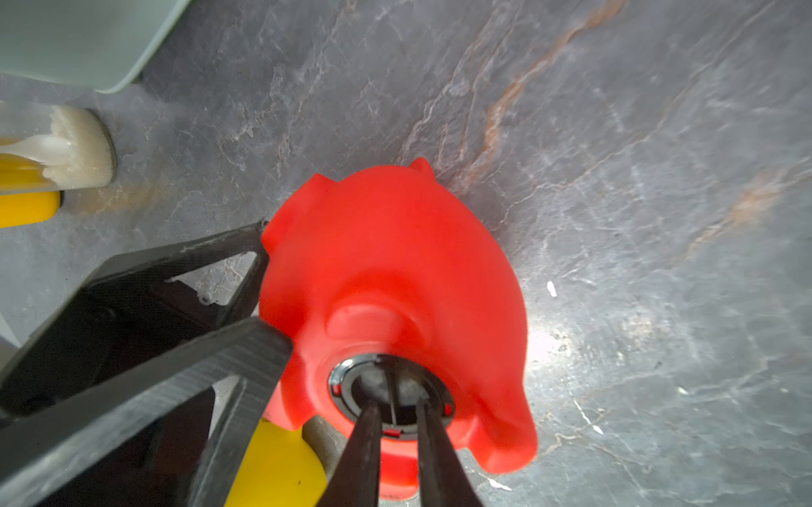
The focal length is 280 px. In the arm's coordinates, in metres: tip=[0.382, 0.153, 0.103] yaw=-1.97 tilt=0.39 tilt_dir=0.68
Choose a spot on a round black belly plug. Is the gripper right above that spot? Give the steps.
Round black belly plug: pixel (408, 385)
Going straight down, the gripper lands at: (398, 414)
Gap right in the picture ≈ 0.003 m
Gap up in the picture ≈ 0.012 m
Picture right, in the arm's axes = (cos(yaw), sin(yaw)) = (cos(-1.97), sin(-1.97)) = (-0.389, -0.921)
Picture up, in the arm's axes = (-sin(yaw), cos(yaw)) = (0.921, -0.389)
Move = gap right × picture right + gap up × picture up = 0.003 × (-0.389, -0.921) + 0.012 × (0.921, -0.389) = (0.010, -0.007) m
New position = tip + move = (0.382, 0.153) + (0.010, -0.007) = (0.392, 0.146) m
Distance to move = √(0.010² + (-0.007)²) = 0.012 m
Lined up (within 0.02 m)? 0.012 < 0.02, so yes
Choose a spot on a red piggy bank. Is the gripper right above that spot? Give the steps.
Red piggy bank: pixel (395, 272)
Going straight down, the gripper lands at: (398, 414)
Gap right in the picture ≈ -0.002 m
Gap up in the picture ≈ 0.047 m
Picture right, in the arm's axes = (cos(yaw), sin(yaw)) = (cos(-1.97), sin(-1.97)) = (-0.389, -0.921)
Picture up, in the arm's axes = (-sin(yaw), cos(yaw)) = (0.921, -0.389)
Move = gap right × picture right + gap up × picture up = -0.002 × (-0.389, -0.921) + 0.047 × (0.921, -0.389) = (0.044, -0.016) m
New position = tip + move = (0.382, 0.153) + (0.044, -0.016) = (0.426, 0.137) m
Distance to move = √(0.044² + (-0.016)²) = 0.047 m
Lined up (within 0.02 m)? 0.047 ≥ 0.02, so no
